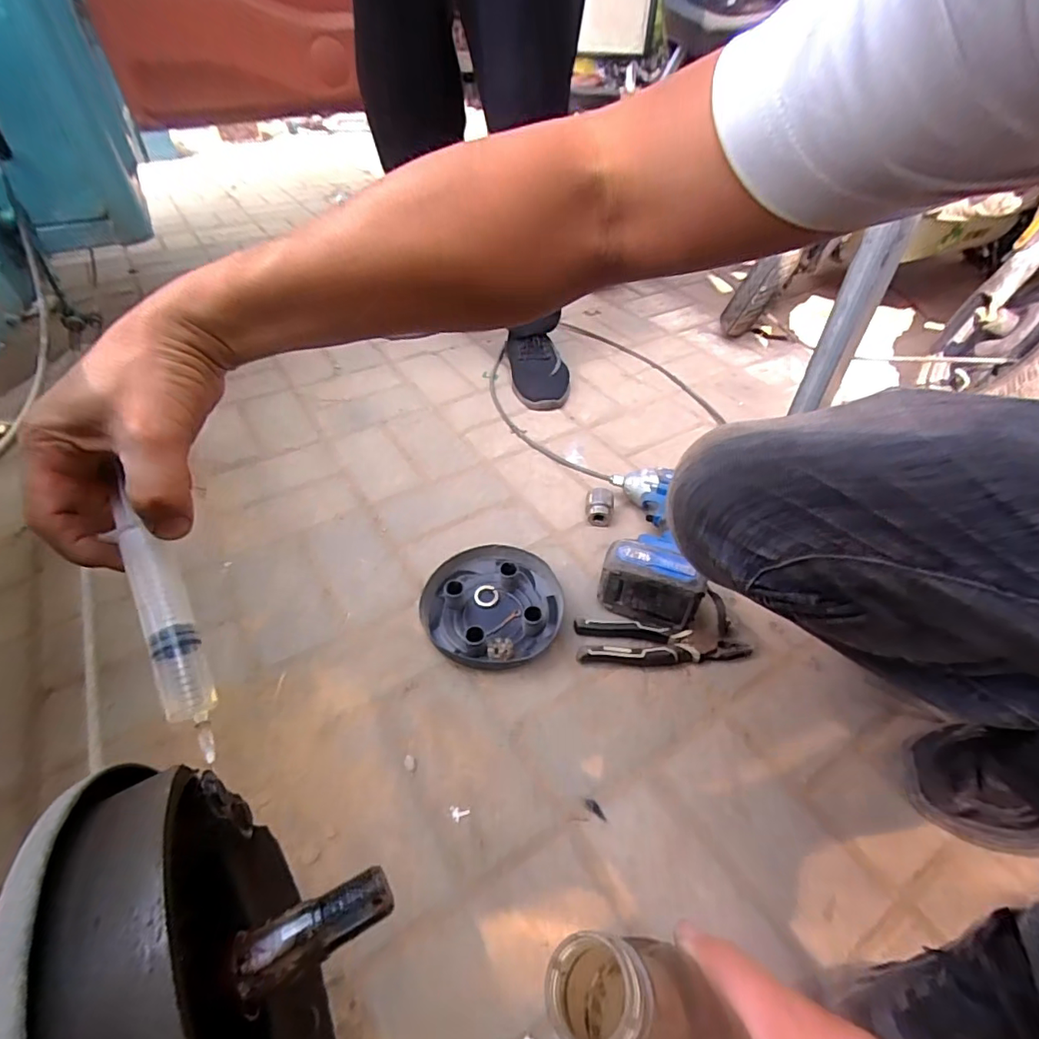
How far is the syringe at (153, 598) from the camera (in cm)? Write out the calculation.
Edges: (118, 467), (215, 759)
True span ≈ 14.6 cm
Apparent span = sqrt((215 - 118)^2 + (759 - 467)^2) = 308 px
Focal length ≈ 540 px
Depth = focal length * true span / apparent span = 540 * 14.6 / 308 = 25.6 cm
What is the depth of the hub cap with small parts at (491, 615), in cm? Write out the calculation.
Edges: (419, 607), (564, 607)
True span ≈ 17.4 cm
Apparent span = 564 - 419 = 145 px
Depth = focal length * true span / apparent span = 540 * 17.4 / 145 = 64.8 cm
